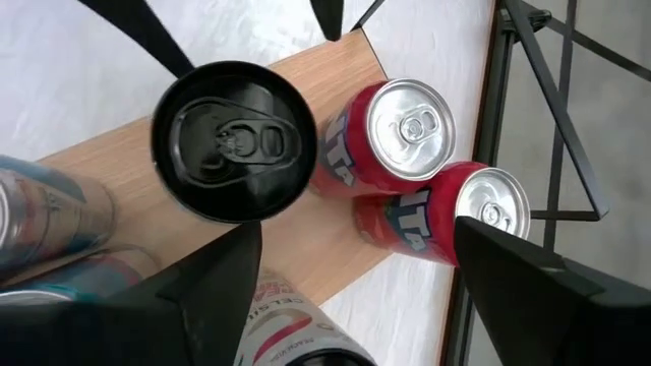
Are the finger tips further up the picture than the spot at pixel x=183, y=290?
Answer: yes
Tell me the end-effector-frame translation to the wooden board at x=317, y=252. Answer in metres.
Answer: 0.017 to the left; 0.094 down; 0.140 forward
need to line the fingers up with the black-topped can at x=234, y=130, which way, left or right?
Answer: left
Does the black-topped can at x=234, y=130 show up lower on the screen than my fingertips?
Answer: no
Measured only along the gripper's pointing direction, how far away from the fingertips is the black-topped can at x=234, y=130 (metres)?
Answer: 0.015
